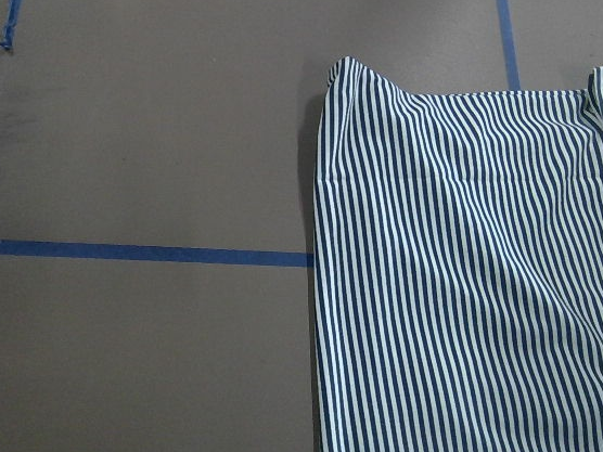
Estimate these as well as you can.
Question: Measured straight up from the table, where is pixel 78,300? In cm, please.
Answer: Approximately 0.0 centimeters

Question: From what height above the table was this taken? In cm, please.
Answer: Approximately 34.2 centimeters

